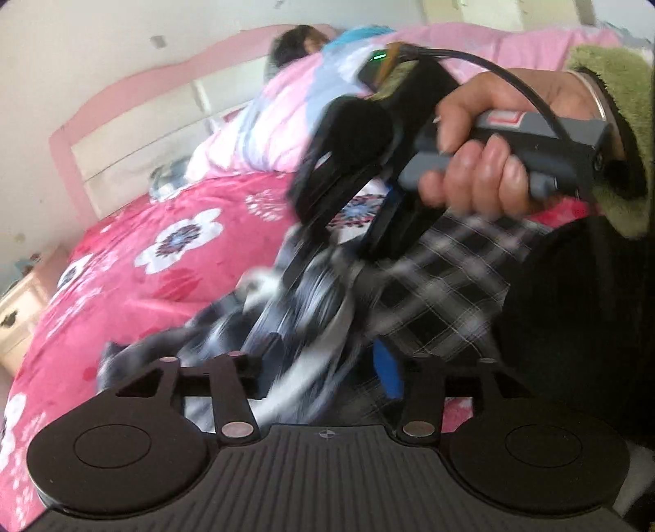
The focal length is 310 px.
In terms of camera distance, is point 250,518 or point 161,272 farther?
point 161,272

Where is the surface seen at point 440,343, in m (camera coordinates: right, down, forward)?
(0.090, 0.061, 0.233)

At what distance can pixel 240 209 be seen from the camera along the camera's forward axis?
2.122 ft

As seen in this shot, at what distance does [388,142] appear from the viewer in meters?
0.170

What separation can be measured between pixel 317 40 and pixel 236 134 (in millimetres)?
593

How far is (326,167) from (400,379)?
12.2 centimetres

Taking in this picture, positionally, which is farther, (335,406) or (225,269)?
(225,269)

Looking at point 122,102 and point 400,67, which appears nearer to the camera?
point 400,67

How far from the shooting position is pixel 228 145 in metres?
0.769

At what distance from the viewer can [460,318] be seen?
9.75 inches

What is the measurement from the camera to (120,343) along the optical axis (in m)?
0.369

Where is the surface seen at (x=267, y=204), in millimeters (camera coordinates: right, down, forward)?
(-131, -135, 625)

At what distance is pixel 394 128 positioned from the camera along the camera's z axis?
0.544 feet

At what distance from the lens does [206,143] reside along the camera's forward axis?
858 mm

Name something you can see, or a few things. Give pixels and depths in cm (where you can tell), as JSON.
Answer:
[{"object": "cream nightstand", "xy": [16, 311]}, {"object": "pink floral bedspread", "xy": [184, 262], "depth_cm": 51.4}, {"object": "black-and-white plaid garment", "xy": [450, 278], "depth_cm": 28.8}, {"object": "pink headboard", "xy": [123, 107], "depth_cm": 93.2}, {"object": "pink quilt", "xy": [287, 115], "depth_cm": 61.3}]

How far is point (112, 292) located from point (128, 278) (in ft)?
0.156

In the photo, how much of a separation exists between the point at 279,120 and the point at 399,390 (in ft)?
2.187

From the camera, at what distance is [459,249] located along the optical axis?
0.319 meters
